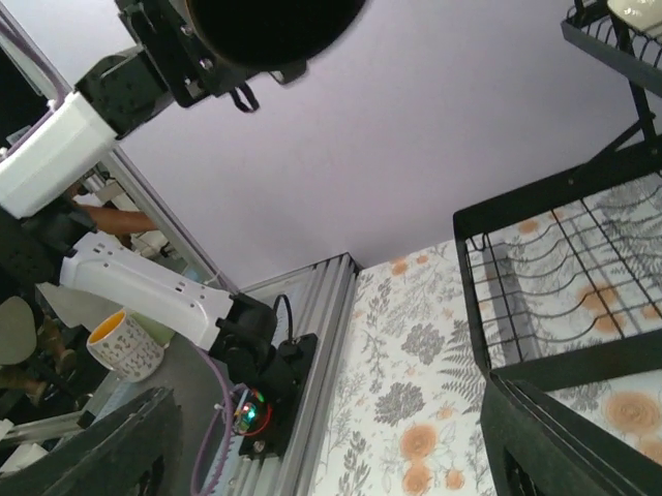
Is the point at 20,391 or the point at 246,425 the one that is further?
the point at 20,391

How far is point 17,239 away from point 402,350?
46.0cm

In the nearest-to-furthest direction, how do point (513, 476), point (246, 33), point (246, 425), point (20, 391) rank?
point (513, 476)
point (246, 33)
point (246, 425)
point (20, 391)

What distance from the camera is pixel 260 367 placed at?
56.0cm

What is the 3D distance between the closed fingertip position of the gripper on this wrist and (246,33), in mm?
148

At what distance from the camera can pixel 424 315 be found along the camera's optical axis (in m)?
0.604

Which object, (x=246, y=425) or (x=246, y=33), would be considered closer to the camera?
(x=246, y=33)

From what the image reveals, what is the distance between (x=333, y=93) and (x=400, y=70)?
4.17 inches

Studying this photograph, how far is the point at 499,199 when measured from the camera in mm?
611

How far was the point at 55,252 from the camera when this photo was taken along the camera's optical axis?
0.485m

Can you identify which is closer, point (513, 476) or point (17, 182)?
point (513, 476)

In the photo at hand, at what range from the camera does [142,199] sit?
33.50 inches

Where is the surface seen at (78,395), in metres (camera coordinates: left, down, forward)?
(1.560, 0.909, 2.713)

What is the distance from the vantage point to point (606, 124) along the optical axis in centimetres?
62.4

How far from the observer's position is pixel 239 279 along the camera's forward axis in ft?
3.141

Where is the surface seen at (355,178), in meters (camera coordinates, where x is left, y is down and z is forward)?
(-0.041, -0.119, 0.757)

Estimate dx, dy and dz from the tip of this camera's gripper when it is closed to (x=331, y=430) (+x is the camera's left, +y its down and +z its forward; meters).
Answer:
(0.002, 0.185, 0.436)

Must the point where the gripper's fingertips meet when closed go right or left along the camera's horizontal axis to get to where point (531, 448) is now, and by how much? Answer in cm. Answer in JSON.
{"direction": "right", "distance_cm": 3.4}

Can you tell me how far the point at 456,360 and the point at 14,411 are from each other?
10.522 ft

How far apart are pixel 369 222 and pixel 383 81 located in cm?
25.0

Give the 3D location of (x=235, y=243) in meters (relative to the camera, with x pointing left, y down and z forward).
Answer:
(0.193, -0.009, 0.899)

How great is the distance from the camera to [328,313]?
71.9 centimetres

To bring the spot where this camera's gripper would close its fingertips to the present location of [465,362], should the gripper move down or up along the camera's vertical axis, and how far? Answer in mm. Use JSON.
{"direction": "down", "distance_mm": 96}

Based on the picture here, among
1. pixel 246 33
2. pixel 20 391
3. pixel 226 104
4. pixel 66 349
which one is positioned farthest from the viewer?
pixel 66 349

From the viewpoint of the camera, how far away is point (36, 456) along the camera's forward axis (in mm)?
834

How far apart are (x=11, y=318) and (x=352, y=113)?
2.779 meters

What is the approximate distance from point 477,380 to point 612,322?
0.486ft
